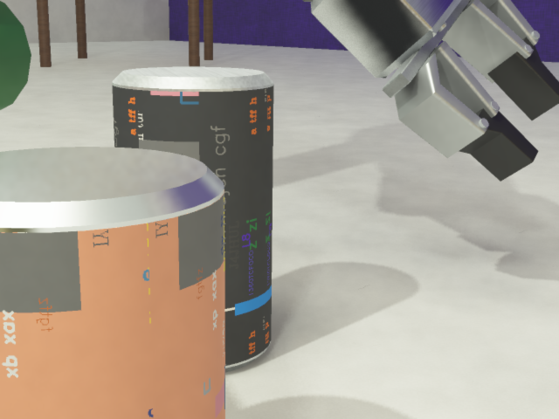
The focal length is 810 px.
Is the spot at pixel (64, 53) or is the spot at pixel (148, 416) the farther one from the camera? spot at pixel (64, 53)
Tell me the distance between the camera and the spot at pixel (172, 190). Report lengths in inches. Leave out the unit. 6.7
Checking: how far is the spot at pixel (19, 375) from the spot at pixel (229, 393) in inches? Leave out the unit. 6.5
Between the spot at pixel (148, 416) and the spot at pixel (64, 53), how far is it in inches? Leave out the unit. 103.9
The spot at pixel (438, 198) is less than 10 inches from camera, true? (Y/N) N
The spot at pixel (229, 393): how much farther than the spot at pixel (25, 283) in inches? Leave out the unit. 6.4
